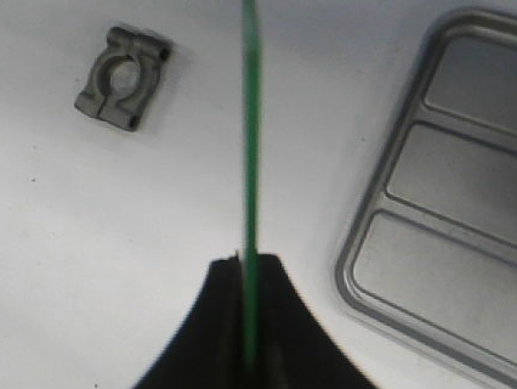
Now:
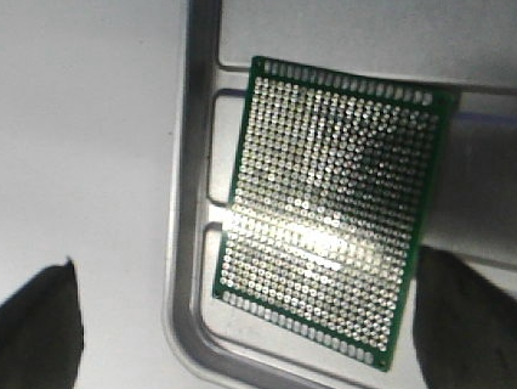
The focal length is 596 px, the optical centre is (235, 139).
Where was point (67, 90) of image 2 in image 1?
[282, 88]
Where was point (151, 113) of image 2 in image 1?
[352, 122]
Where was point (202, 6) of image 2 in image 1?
[425, 62]
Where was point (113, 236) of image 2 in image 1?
[288, 202]
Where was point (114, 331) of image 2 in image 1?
hidden
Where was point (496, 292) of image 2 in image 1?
on the gripper
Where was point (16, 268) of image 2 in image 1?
[186, 206]
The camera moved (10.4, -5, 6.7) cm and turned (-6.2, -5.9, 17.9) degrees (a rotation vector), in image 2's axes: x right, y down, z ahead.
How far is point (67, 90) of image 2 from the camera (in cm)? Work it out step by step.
Match in image 1: (282, 88)
Lens distortion: small
Corrected for the turn = (282, 88) rotated by (6.2, 5.9, -17.9) degrees = (316, 0)
Parallax in x = 316 - 67 = 249 px
Pixels from centre = 316 - 235 = 81 px
Depth = (focal length × move right - pixels from centre × move ahead) / parallax = (596 × 10.4 - 81 × 6.7) / 249 = (6198.4 - 542.7) / 249 = 5655.7 / 249 = 22.7 cm
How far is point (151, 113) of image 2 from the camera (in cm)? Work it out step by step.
Match in image 1: (352, 122)
Lens distortion: small
Corrected for the turn = (352, 122) rotated by (6.2, 5.9, -17.9) degrees = (397, 10)
Parallax in x = 397 - 151 = 246 px
Pixels from centre = 397 - 235 = 162 px
Depth = (focal length × move right - pixels from centre × move ahead) / parallax = (596 × 10.4 - 162 × 6.7) / 246 = (6198.4 - 1085.4) / 246 = 5113 / 246 = 20.8 cm
